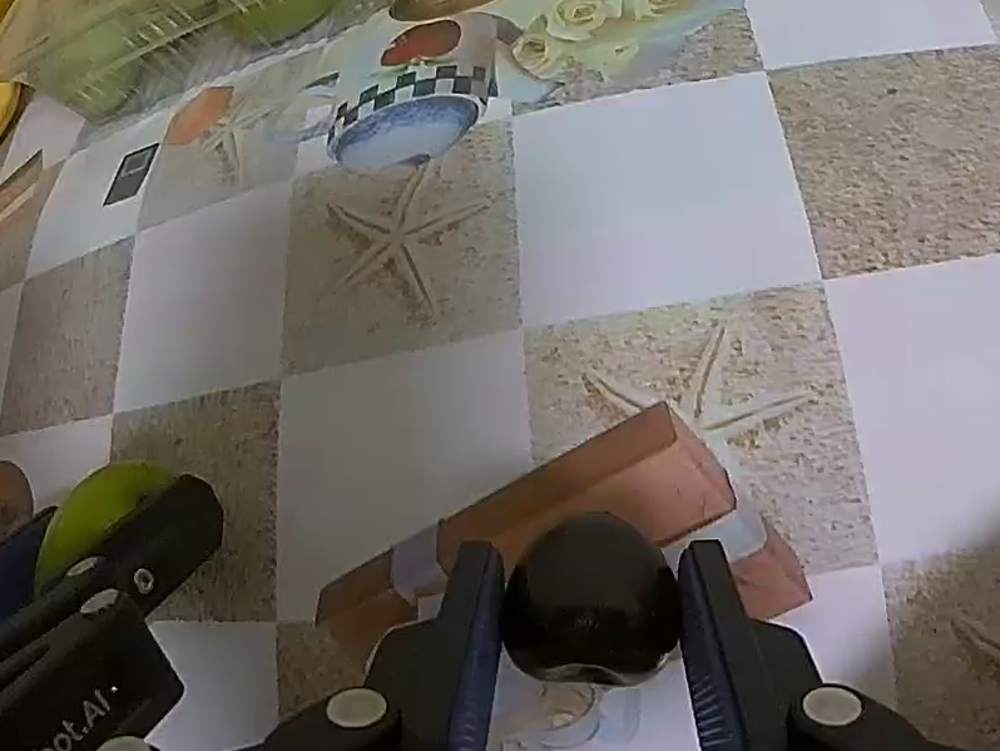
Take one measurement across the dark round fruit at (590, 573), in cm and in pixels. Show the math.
Actual size: about 2.7 cm
Endpoints: (590, 514), (590, 681)
Apparent size = 681 - 514 = 167 px
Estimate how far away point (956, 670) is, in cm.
12.3
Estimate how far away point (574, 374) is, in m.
0.164
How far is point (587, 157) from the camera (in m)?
0.184
